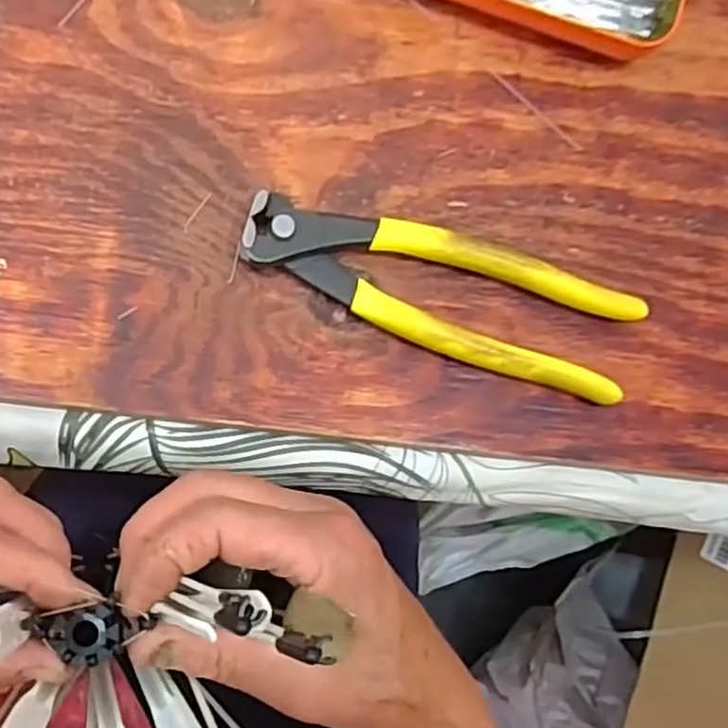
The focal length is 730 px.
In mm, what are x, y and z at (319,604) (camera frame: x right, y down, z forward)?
(-16, 83, 244)

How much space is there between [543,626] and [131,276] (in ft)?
2.735

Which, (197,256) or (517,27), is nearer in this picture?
(197,256)

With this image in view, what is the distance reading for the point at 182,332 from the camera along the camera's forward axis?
0.294m

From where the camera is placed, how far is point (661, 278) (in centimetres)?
35.7

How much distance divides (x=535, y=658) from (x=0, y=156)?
0.856 m

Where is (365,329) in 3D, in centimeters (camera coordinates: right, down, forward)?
(-0.2, -1.2, 31.4)

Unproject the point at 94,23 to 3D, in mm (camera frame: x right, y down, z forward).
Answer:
(-113, -136, 311)

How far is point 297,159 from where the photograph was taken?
0.323m

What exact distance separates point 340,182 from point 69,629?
0.210m

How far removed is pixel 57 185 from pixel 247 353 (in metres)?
0.101

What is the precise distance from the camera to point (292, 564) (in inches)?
9.36

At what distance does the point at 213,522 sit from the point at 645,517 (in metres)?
0.221

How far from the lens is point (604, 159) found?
0.359m

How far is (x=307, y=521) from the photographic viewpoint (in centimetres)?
24.1

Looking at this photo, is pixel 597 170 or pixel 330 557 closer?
pixel 330 557

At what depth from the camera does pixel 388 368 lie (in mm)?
314

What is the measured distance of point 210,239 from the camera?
0.305 meters

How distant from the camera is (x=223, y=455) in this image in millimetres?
308

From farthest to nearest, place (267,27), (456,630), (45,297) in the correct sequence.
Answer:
(456,630), (267,27), (45,297)

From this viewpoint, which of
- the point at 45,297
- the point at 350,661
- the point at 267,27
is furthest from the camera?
the point at 267,27

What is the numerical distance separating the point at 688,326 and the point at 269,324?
0.597ft

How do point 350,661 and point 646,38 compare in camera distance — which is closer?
point 350,661
